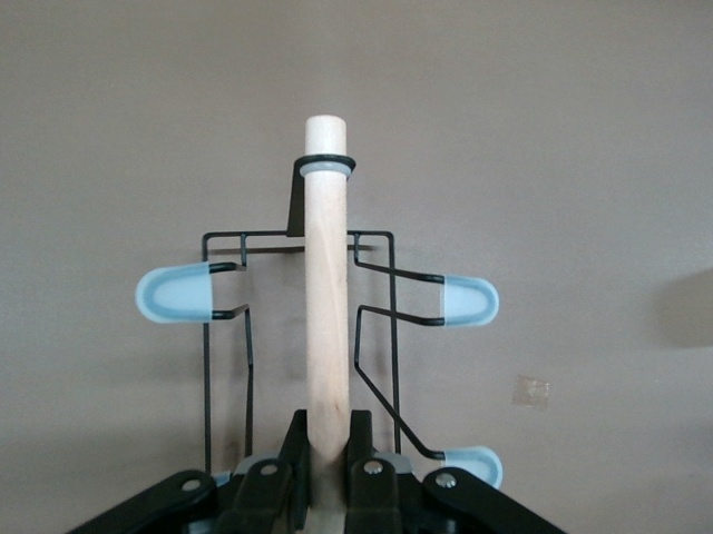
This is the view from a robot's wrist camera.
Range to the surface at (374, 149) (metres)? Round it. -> Close to 0.36 metres.
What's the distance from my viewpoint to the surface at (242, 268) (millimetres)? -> Roughly 310 millimetres.
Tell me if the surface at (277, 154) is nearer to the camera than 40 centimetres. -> yes
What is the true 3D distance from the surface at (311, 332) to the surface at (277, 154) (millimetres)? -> 247 millimetres or so.
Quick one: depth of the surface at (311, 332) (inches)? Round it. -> Around 5 inches.
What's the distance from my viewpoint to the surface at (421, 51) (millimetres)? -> The surface at (421, 51) sits about 383 millimetres away.
